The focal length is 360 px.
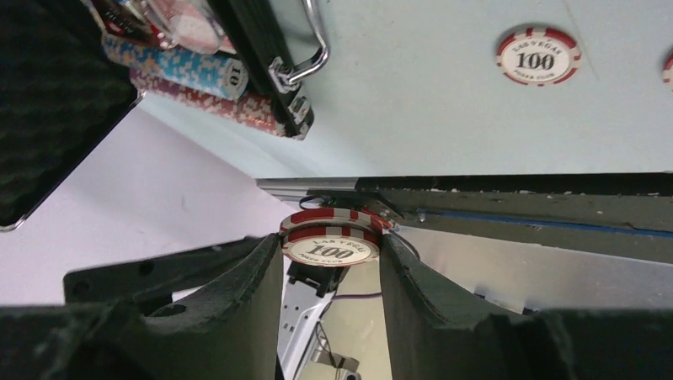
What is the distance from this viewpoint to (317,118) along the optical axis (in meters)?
0.38

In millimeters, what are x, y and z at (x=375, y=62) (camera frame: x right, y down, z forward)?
(27, -90, 255)

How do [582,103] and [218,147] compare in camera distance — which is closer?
[582,103]

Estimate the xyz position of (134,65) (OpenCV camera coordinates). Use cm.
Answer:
(-18.4, -11.4, 32.7)

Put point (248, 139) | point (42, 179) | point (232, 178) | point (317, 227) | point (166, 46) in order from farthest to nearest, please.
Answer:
point (232, 178) > point (248, 139) > point (42, 179) > point (166, 46) > point (317, 227)

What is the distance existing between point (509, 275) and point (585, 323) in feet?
2.06

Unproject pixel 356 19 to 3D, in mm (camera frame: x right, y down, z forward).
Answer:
(12, -105, 225)

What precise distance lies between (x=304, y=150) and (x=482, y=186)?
23.2 cm

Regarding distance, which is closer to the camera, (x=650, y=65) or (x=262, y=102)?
(x=650, y=65)

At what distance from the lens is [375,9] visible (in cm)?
21.1

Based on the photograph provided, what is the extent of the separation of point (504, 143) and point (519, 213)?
0.13 metres

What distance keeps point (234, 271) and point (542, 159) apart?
0.839ft

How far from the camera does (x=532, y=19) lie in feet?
0.57

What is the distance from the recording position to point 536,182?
30.8cm

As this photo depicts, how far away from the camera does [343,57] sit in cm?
26.5

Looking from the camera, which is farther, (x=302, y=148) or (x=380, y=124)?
(x=302, y=148)

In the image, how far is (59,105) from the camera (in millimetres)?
358

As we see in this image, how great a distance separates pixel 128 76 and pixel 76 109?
0.06 meters

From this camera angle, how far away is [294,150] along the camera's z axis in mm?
503

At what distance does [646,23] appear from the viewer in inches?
6.03

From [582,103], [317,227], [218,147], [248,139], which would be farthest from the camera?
[218,147]

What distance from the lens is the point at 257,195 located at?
0.84m

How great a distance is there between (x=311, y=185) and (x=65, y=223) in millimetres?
432
